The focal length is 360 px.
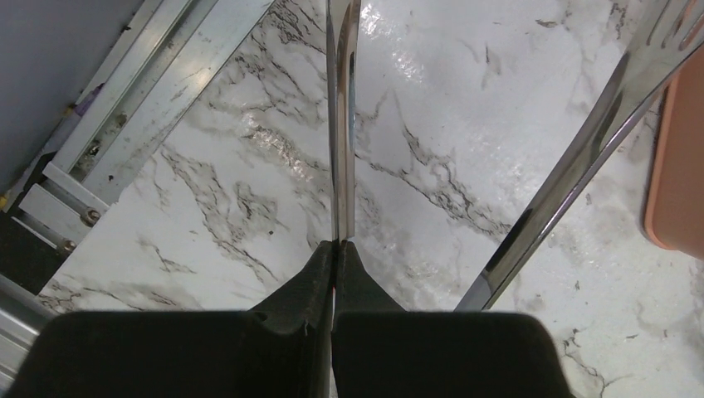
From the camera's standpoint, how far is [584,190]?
7.25 inches

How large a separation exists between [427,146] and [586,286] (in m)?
0.127

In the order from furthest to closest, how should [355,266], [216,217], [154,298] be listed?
1. [154,298]
2. [216,217]
3. [355,266]

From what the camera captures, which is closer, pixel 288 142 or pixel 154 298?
pixel 288 142

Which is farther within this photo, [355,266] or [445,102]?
[445,102]

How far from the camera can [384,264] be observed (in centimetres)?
20.3

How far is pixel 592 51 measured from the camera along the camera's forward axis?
6.33 inches

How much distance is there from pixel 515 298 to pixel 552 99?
11.2cm

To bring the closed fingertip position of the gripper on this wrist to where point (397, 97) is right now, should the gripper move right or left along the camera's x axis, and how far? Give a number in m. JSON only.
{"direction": "right", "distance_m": 0.027}

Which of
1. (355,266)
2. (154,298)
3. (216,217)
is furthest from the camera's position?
(154,298)

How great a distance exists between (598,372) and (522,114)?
0.590 ft

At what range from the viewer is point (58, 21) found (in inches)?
5.84

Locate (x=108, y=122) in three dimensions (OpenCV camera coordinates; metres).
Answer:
(-0.135, -0.044, 0.194)

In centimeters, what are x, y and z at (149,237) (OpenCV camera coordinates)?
(-11.5, 1.9, 19.9)

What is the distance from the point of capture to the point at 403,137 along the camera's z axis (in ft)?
0.579

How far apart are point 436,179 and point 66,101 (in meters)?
0.201

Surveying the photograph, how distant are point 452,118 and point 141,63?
16.0 cm

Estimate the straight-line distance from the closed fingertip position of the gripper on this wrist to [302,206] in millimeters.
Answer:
49

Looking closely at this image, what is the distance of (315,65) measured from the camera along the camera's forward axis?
0.165 meters

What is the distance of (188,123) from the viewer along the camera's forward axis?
176mm

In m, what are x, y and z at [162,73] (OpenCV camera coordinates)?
(-0.100, -0.067, 0.184)

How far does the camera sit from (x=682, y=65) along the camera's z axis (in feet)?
0.511

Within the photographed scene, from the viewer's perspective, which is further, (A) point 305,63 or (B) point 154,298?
(B) point 154,298

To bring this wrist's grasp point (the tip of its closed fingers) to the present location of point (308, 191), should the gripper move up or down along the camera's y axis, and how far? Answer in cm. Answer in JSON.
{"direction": "up", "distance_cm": 2.5}

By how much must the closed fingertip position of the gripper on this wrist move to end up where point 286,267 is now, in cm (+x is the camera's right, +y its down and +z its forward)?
(-3.2, 1.8, 5.5)

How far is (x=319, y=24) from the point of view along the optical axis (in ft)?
0.521
